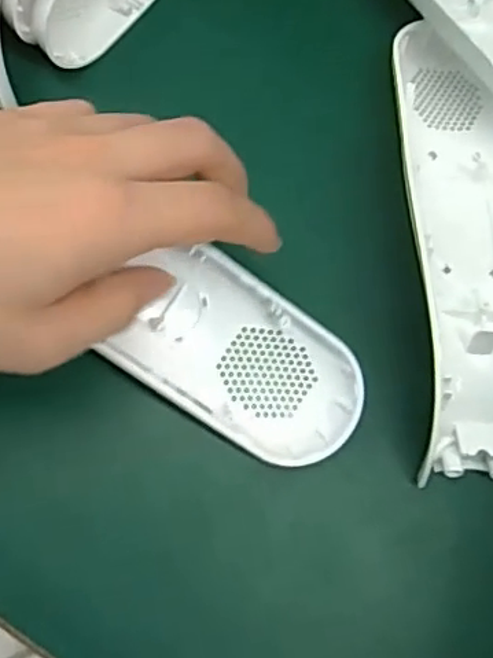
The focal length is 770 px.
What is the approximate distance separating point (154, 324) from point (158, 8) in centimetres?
15.9

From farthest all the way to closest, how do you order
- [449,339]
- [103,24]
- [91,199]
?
1. [103,24]
2. [449,339]
3. [91,199]

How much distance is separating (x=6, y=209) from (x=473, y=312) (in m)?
0.17

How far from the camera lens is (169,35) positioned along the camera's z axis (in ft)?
1.14

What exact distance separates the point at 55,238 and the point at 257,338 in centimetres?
11.1

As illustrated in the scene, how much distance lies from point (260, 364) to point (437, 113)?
13.6cm

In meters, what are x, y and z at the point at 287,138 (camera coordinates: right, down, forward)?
(0.019, -0.089, 0.348)

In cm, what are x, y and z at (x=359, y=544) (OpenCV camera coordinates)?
(4.3, 8.1, 31.1)

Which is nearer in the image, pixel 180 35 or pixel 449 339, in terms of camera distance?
pixel 449 339

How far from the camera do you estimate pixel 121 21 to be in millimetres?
340

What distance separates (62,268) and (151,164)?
0.04 metres

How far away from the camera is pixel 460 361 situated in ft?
0.96

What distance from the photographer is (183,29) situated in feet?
1.14

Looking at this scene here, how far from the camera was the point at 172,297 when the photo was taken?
0.29m

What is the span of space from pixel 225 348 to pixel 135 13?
165mm

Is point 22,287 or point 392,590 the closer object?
point 22,287

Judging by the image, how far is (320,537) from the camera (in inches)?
12.27

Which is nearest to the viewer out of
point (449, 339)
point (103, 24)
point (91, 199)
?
point (91, 199)

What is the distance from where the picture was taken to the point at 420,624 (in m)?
0.30

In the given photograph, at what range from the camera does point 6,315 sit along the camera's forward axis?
219 millimetres

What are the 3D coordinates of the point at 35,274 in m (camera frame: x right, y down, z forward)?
(-0.060, -0.016, 0.216)

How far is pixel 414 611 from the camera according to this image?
305 mm

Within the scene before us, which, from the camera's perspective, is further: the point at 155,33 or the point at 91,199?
the point at 155,33
